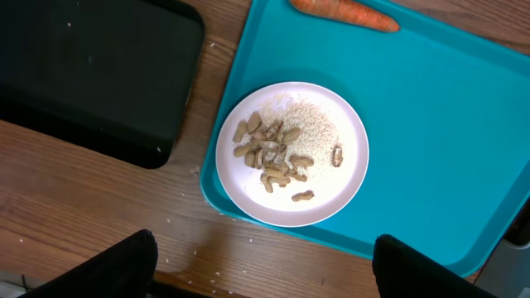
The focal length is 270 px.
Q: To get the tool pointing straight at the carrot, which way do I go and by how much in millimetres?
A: Right: 87 mm / up: 79 mm
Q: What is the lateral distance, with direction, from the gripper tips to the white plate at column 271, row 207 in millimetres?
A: Right: 7 mm
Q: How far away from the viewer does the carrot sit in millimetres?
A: About 282 mm
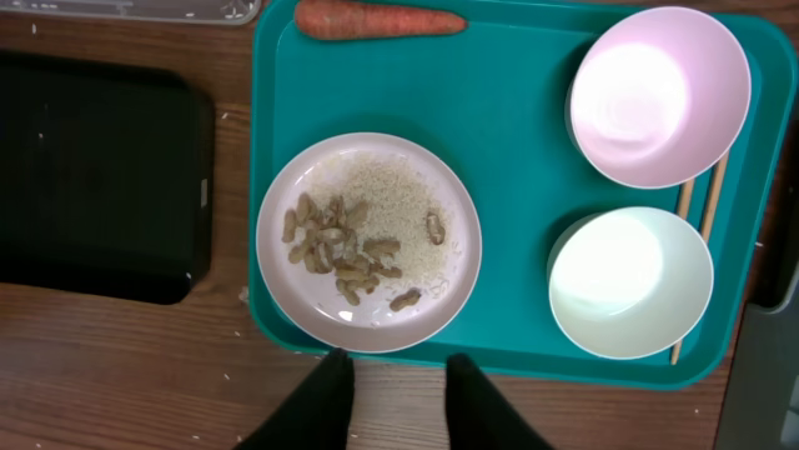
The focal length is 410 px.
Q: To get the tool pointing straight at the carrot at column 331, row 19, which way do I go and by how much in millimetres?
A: Left: 51 mm / up: 78 mm
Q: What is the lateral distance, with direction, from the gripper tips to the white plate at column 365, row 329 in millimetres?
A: Left: 32 mm
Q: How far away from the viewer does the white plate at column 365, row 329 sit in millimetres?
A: About 362 mm
